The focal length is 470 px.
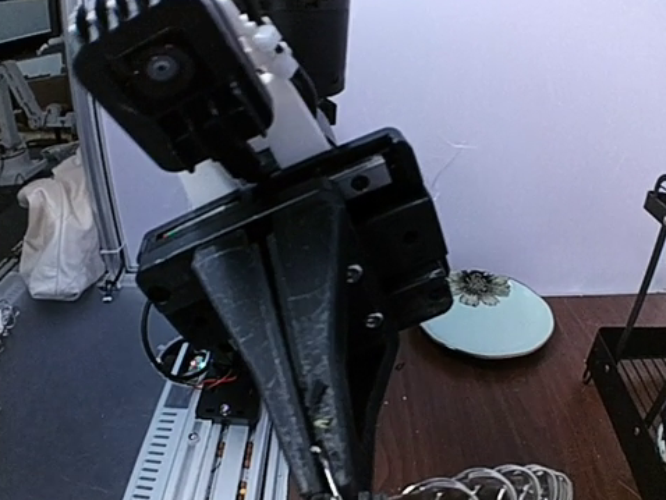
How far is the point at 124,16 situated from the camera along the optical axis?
0.084 metres

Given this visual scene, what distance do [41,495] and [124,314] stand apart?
31.0 centimetres

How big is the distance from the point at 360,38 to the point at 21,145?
3.343 feet

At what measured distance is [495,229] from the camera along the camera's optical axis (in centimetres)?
70.6

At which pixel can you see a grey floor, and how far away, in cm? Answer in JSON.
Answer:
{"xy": [29, 417], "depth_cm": 45.3}

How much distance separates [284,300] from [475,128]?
0.592 metres

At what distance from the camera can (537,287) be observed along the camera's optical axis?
751mm

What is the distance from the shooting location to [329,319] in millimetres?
115

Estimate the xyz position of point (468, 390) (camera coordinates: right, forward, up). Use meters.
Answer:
(0.157, 0.515, -0.162)

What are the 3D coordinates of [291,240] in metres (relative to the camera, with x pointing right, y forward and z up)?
(-0.011, 0.131, 0.003)

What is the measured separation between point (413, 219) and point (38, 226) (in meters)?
0.666

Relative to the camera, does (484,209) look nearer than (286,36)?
No

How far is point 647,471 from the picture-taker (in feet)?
1.115

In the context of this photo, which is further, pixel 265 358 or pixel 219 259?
pixel 219 259

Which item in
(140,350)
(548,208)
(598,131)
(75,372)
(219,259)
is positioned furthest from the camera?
(548,208)

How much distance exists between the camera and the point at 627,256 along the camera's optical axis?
0.720m

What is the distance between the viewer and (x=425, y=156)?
2.173 feet

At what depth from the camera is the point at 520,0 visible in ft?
1.806
